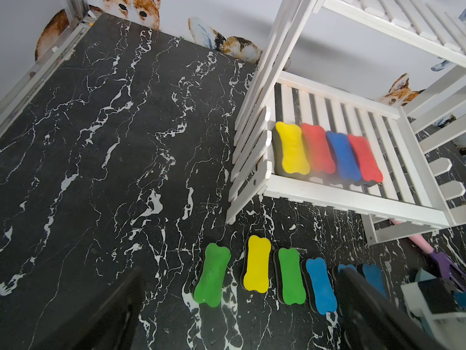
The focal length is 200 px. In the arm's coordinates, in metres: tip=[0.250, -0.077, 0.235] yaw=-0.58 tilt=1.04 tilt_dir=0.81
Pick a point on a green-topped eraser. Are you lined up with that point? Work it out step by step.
Green-topped eraser: at (216, 256)
Going straight down, the gripper lands at: (192, 290)
Gap right in the image ≈ 0.028 m
Gap up in the image ≈ 0.039 m
Image right, in the arm's axes = (cos(yaw), sin(yaw)) = (cos(-0.58), sin(-0.58)) = (0.836, -0.548)
Image up, in the arm's axes = (-sin(yaw), cos(yaw)) = (0.548, 0.836)
Move = gap right × image right + gap up × image up = 0.028 × (0.836, -0.548) + 0.039 × (0.548, 0.836) = (0.045, 0.017) m
New position = tip + move = (0.250, -0.077) + (0.045, 0.017) = (0.295, -0.060) m
Length of the move = √(0.045² + 0.017²) = 0.048 m
Lined up (within 0.02 m)? 0.048 ≥ 0.02, so no
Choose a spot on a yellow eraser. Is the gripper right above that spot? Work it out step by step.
Yellow eraser: at (255, 280)
Going straight down, the gripper lands at: (192, 290)
Gap right in the image ≈ 0.088 m
Gap up in the image ≈ 0.012 m
Image right, in the arm's axes = (cos(yaw), sin(yaw)) = (cos(-0.58), sin(-0.58)) = (0.836, -0.548)
Image up, in the arm's axes = (-sin(yaw), cos(yaw)) = (0.548, 0.836)
Move = gap right × image right + gap up × image up = 0.088 × (0.836, -0.548) + 0.012 × (0.548, 0.836) = (0.080, -0.038) m
New position = tip + move = (0.250, -0.077) + (0.080, -0.038) = (0.330, -0.115) m
Length of the move = √(0.080² + (-0.038)²) = 0.089 m
Lined up (within 0.02 m)? 0.089 ≥ 0.02, so no
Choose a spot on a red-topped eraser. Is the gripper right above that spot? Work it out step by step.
Red-topped eraser: at (320, 159)
Going straight down, the gripper lands at: (192, 290)
Gap right in the image ≈ 0.125 m
Gap up in the image ≈ 0.130 m
Image right, in the arm's axes = (cos(yaw), sin(yaw)) = (cos(-0.58), sin(-0.58)) = (0.836, -0.548)
Image up, in the arm's axes = (-sin(yaw), cos(yaw)) = (0.548, 0.836)
Move = gap right × image right + gap up × image up = 0.125 × (0.836, -0.548) + 0.130 × (0.548, 0.836) = (0.176, 0.040) m
New position = tip + move = (0.250, -0.077) + (0.176, 0.040) = (0.426, -0.037) m
Length of the move = √(0.176² + 0.040²) = 0.180 m
Lined up (within 0.02 m)? 0.180 ≥ 0.02, so no
